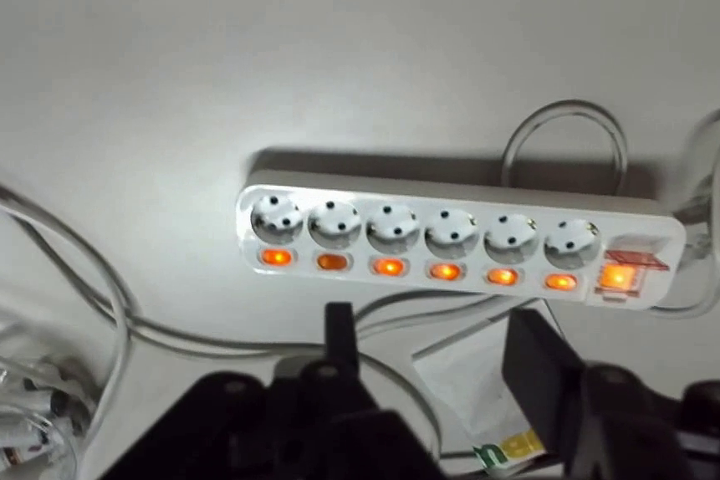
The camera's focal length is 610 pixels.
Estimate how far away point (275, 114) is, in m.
0.445
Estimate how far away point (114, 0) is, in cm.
41.2
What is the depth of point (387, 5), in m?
0.408
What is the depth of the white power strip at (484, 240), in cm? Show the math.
True size ≈ 31.1 cm
Edges: (236, 220), (679, 257)
Size in the image = sqrt((679 - 236)^2 + (257 - 220)^2) = 445 px
Distance from the camera = focal length * true size / size in the image = 610 * 31.1 / 445 = 42.6 cm
